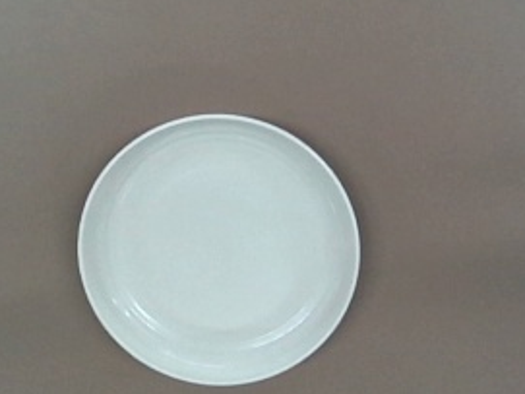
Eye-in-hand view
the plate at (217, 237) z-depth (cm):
54.7
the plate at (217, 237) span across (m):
0.198
